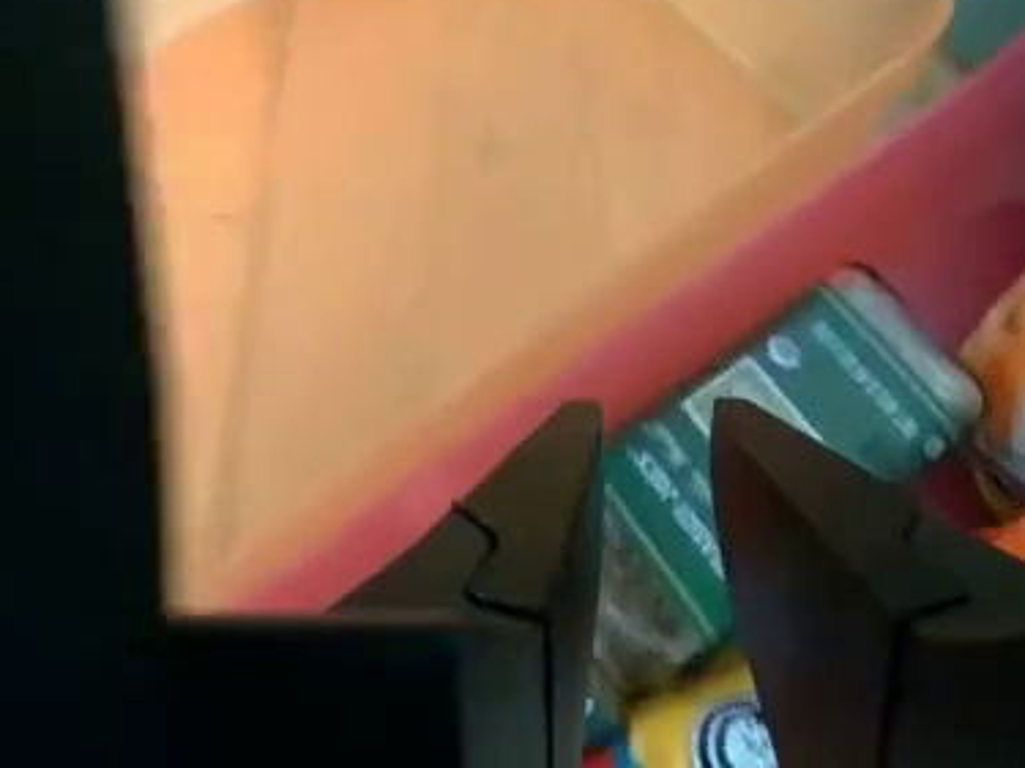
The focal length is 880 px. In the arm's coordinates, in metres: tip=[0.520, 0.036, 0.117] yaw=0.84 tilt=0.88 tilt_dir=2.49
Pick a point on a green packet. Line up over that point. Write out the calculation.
Green packet: at (807, 400)
Spot straight below the gripper: (651, 531)
Gap right in the picture ≈ 0.030 m
Gap up in the picture ≈ 0.022 m
Picture right, in the arm's axes = (cos(yaw), sin(yaw)) = (cos(0.84), sin(0.84)) = (0.667, 0.745)
Picture up, in the arm's axes = (-sin(yaw), cos(yaw)) = (-0.745, 0.667)
Move = gap right · picture right + gap up · picture up = 0.030 · (0.667, 0.745) + 0.022 · (-0.745, 0.667) = (0.004, 0.037) m
New position = tip + move = (0.520, 0.036) + (0.004, 0.037) = (0.524, 0.073) m
Length of the move = √(0.004² + 0.037²) = 0.037 m
Lined up to begin with (within 0.02 m)? 0.037 ≥ 0.02, so no
